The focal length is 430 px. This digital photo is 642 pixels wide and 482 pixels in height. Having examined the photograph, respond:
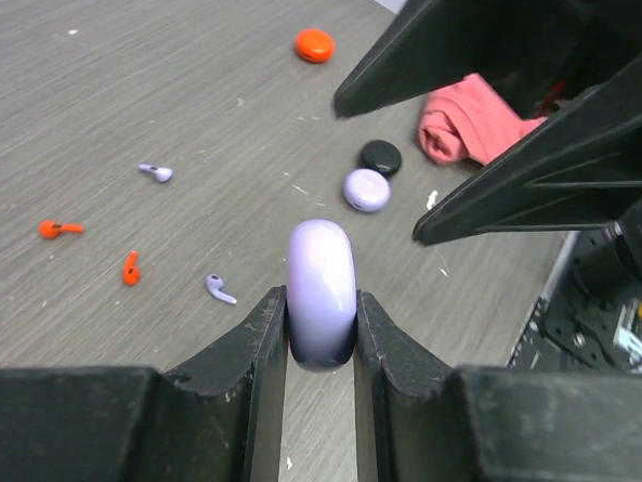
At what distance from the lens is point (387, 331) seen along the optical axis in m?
0.101

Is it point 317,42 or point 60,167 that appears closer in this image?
point 60,167

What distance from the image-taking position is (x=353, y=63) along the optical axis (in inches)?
22.69

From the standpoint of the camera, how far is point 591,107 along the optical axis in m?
0.122

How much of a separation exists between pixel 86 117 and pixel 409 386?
1.551 ft

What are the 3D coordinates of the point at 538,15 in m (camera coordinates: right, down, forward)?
(0.085, -0.088, 0.165)

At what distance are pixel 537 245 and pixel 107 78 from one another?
51.7cm

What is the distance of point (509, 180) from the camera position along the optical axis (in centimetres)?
13.2

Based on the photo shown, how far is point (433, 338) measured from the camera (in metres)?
0.394

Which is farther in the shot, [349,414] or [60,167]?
[60,167]

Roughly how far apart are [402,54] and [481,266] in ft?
1.072

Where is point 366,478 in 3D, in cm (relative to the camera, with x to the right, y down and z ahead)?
(1.0, 5.1, 8.9)

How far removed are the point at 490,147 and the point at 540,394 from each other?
517 millimetres

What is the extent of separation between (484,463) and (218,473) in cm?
4.0

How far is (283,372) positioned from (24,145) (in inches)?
16.19

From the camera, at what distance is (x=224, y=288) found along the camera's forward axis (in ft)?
1.229

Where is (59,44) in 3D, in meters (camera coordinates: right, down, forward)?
(-0.295, -0.220, 0.478)

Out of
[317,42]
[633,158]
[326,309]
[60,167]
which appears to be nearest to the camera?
[326,309]

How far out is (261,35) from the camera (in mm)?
564

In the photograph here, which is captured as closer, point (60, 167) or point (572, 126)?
point (572, 126)

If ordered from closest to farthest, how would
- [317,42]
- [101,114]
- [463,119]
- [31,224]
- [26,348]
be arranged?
[26,348]
[31,224]
[101,114]
[463,119]
[317,42]

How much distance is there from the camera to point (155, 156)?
429 mm

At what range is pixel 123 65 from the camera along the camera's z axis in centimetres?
48.3
